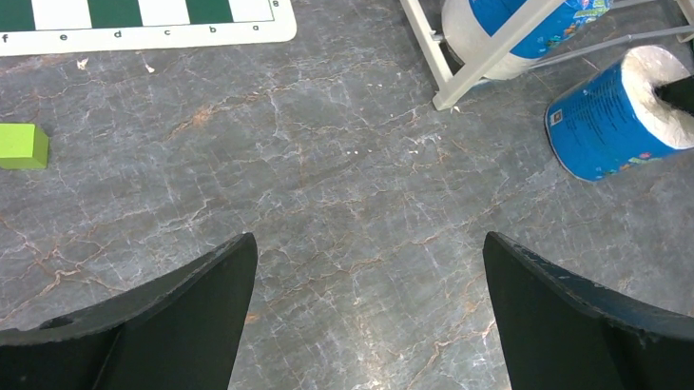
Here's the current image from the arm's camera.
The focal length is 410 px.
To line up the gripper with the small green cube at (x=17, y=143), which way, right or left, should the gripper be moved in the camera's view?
Left
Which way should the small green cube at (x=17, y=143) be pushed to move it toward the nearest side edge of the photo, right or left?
Left
